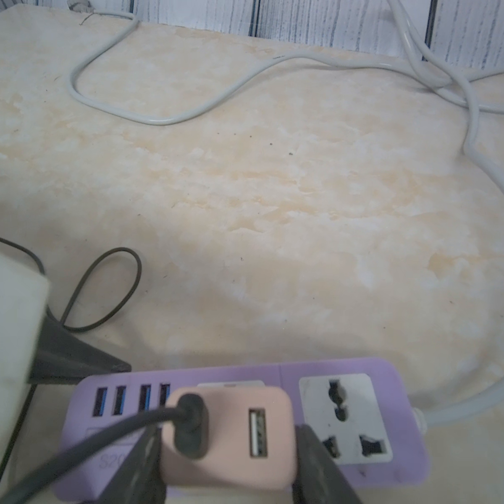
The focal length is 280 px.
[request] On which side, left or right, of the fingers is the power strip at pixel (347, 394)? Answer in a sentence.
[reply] Measured against the claw, the power strip at pixel (347, 394) lies right.
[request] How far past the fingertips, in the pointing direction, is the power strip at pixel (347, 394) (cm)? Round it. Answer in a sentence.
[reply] The forward offset of the power strip at pixel (347, 394) from the gripper's fingertips along the approach axis is 2 centimeters.
